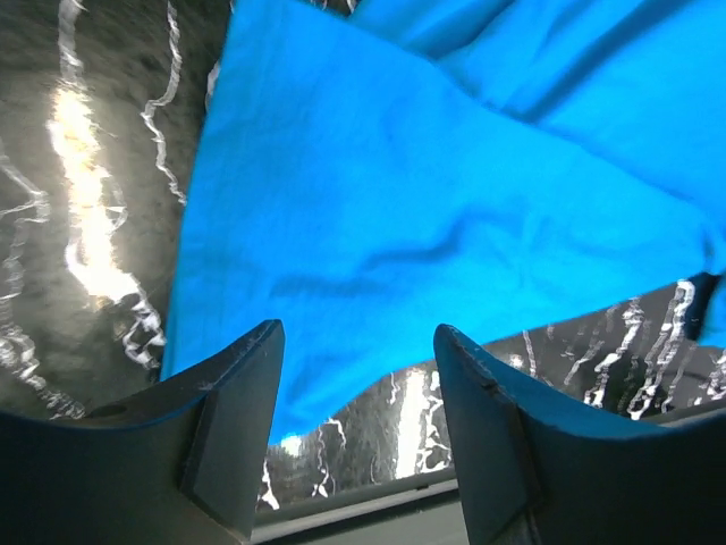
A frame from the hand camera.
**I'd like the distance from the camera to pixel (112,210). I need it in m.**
It's 0.187 m away.

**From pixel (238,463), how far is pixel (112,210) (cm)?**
Estimated: 13.8 cm.

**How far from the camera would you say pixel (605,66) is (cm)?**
Looks like 22.4 cm.

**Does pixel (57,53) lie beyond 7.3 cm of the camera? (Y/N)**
Y

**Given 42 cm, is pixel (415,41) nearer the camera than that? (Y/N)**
Y

